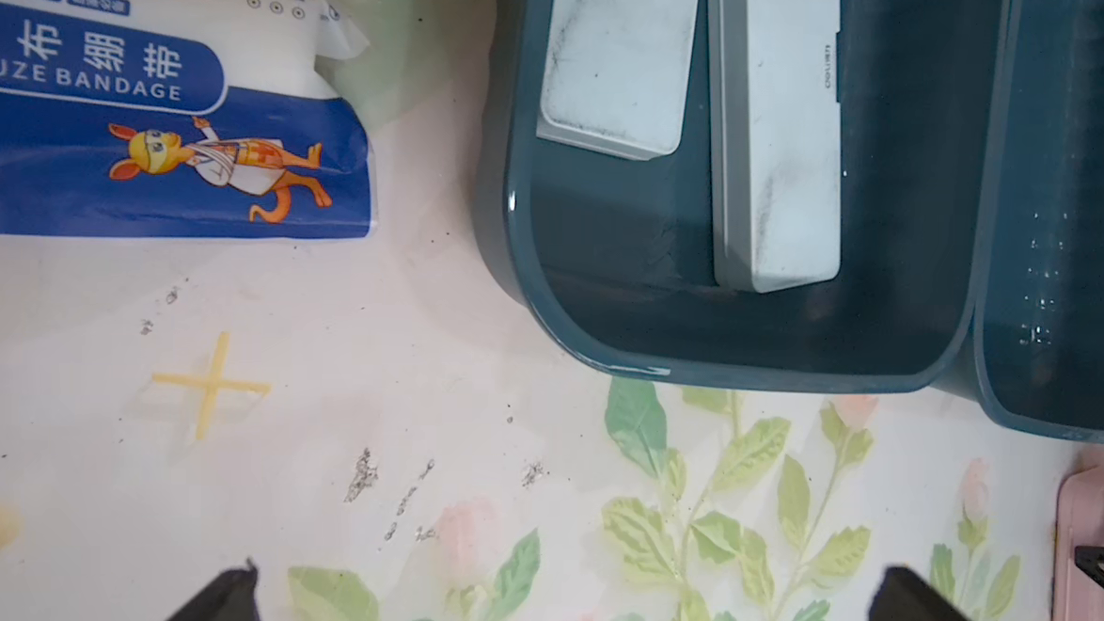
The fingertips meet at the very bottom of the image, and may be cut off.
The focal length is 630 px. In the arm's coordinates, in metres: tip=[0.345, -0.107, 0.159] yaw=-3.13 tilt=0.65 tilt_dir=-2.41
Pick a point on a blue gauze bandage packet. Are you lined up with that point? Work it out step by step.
Blue gauze bandage packet: pixel (38, 72)
Going straight down, the gripper lands at: (364, 381)
Offset right in the image ≈ -0.081 m
Offset up in the image ≈ 0.087 m
Image right, in the arm's axes = (cos(yaw), sin(yaw)) = (cos(-3.13), sin(-3.13)) = (-1.000, -0.012)
Image up, in the arm's axes = (-sin(yaw), cos(yaw)) = (0.012, -1.000)
Move = offset right × image right + offset up × image up = -0.081 × (-1.000, -0.012) + 0.087 × (0.012, -1.000) = (0.082, -0.086) m
New position = tip + move = (0.345, -0.107) + (0.082, -0.086) = (0.427, -0.193) m
Length of the move = √(0.082² + (-0.086)²) = 0.119 m
Lined up (within 0.02 m)? 0.119 ≥ 0.02, so no
